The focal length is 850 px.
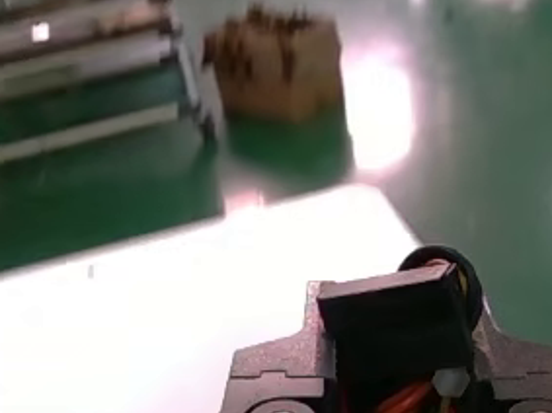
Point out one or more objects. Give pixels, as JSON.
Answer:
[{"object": "black connector", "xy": [391, 326]}]

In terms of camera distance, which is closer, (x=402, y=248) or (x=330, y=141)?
(x=402, y=248)

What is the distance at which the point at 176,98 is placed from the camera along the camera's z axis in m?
3.38

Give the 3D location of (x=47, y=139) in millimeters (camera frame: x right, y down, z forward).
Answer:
(-763, -218, 2970)

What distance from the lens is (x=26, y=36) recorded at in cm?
288.1

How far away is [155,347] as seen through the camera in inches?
31.33

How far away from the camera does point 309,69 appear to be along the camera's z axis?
9.537ft

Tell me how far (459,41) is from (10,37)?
5.383 ft

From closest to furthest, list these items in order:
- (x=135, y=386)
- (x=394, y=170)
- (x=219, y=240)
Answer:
(x=135, y=386) < (x=219, y=240) < (x=394, y=170)

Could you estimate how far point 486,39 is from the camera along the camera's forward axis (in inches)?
130.53

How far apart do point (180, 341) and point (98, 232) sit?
1.80 meters

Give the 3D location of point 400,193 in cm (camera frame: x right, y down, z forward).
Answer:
(35.6, -3.3, 242.5)

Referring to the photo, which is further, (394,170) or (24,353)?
(394,170)

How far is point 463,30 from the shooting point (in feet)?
11.38

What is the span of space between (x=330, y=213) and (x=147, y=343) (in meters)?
0.26

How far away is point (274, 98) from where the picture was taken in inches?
116.74

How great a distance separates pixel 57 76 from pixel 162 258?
2.94 meters

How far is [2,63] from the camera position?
111.27 inches
